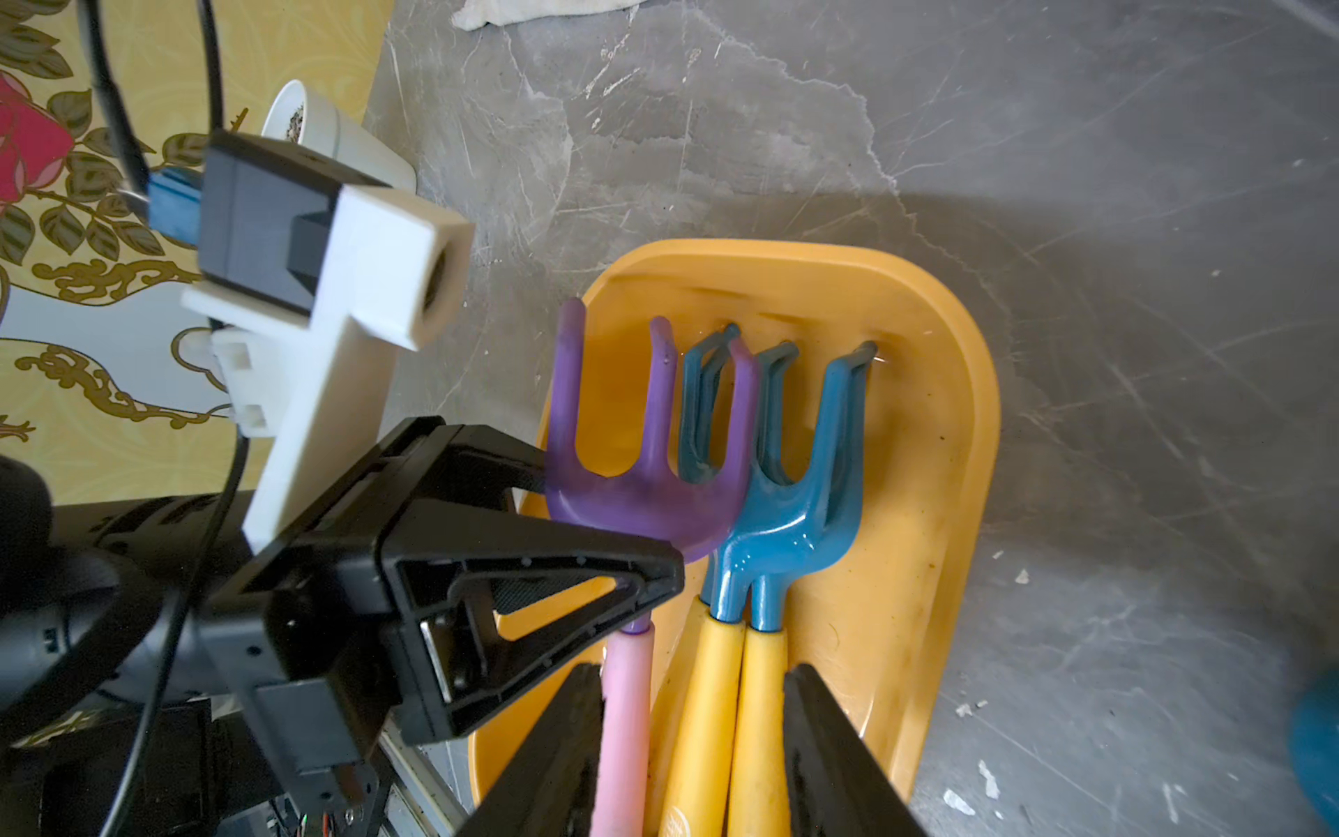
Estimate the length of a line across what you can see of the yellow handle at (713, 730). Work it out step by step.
Real size: about 2.1 cm
Edge pixels: (680, 727), (733, 733)
Size in the image = sqrt((733 - 680)^2 + (733 - 727)^2) = 53 px
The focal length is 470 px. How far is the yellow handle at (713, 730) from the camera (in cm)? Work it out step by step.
Depth = focal length * real size / size in the image = 470 * 2.1 / 53 = 18.6 cm
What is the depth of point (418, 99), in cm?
45.2
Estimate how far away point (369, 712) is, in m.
0.122
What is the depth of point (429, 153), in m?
0.428
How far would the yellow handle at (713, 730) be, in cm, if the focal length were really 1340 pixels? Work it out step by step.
Depth = focal length * real size / size in the image = 1340 * 2.1 / 53 = 53.1 cm
